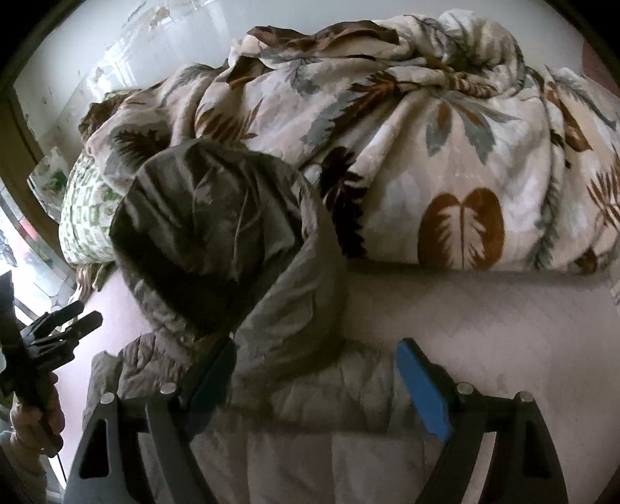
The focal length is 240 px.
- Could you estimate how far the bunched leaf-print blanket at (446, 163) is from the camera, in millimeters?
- 214 millimeters.
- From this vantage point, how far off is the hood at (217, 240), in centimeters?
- 22 centimeters.
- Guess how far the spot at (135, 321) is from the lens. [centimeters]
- 35 centimeters.
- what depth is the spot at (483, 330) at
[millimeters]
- 238 millimeters.
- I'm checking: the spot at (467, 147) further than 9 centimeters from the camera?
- Yep.
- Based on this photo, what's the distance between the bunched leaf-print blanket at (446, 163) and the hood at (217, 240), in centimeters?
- 26 centimeters.
